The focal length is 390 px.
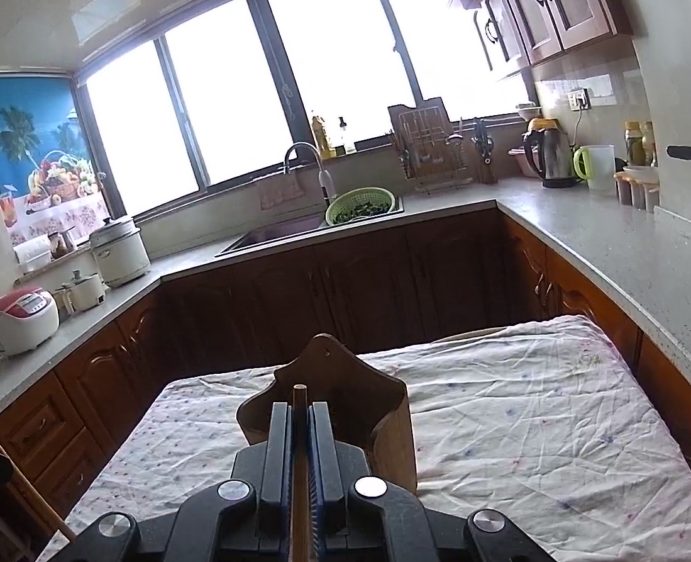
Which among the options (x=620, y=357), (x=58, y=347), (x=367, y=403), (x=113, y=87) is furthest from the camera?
(x=113, y=87)

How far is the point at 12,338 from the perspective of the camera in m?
0.97

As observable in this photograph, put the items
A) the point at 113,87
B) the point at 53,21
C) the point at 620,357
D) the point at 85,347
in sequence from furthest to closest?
the point at 113,87
the point at 53,21
the point at 85,347
the point at 620,357

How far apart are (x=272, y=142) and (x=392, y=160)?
71.1 cm

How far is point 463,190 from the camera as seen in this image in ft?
5.13

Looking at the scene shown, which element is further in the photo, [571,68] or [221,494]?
[571,68]

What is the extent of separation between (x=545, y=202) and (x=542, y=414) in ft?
2.96

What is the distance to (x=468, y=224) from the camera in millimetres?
1340

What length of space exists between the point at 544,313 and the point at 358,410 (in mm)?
853

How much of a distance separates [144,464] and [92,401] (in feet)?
2.68

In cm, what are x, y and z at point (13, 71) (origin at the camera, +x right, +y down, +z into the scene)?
(-184.4, -130.5, 137.0)

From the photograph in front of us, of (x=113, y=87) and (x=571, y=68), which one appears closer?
(x=571, y=68)

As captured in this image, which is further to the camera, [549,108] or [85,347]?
[549,108]

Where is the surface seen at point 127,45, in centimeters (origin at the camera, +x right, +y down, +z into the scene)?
(-131.0, -155.0, 184.5)

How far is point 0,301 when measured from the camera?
0.99m

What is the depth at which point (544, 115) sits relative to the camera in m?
1.74

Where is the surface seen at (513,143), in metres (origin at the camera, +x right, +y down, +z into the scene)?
(0.816, -0.661, 1.657)

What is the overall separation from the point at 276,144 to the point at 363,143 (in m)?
0.50

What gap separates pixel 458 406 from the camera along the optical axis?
0.47m

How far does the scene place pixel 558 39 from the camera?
0.86m

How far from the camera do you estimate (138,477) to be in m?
0.44

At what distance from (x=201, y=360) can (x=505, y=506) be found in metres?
1.64

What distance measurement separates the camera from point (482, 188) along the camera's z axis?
1520 millimetres
